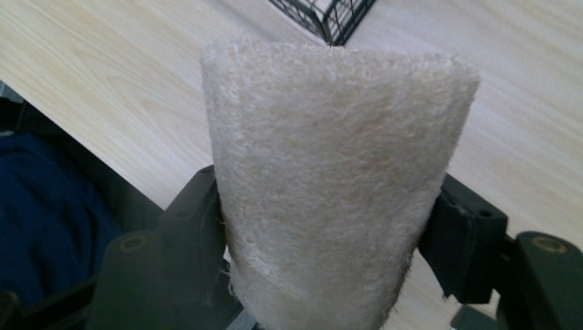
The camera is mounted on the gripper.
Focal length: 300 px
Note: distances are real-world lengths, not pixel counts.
- the spot at pixel (459, 261) to the spot at pixel (278, 300) straight line: 5 cm.
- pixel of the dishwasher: Can't see any dishwasher.
- the spot at pixel (167, 175) distance from viewpoint: 26 cm.
- d(the sponge at (330, 186), the spot at pixel (270, 278)): 3 cm.
